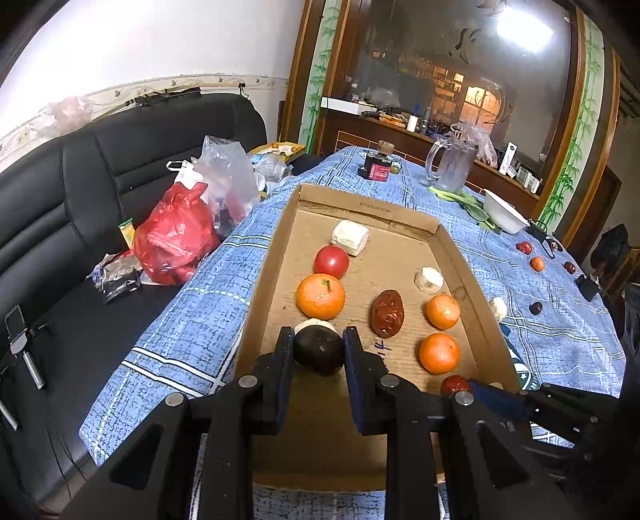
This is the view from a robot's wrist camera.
[request] From where this photo was taken, how far away is the dark round fruit at pixel (319, 352)?
[reply] It's roughly 4.4in from the lens.
[request] checking depth order, the spot at pixel (253, 139) or the white bowl at pixel (504, 216) nearer the camera?
[reply] The white bowl at pixel (504, 216) is closer.
[request] depth check: the spot at pixel (433, 122) vs the dark bottle at pixel (379, 164), which is farther
[reply] Looks like the spot at pixel (433, 122).
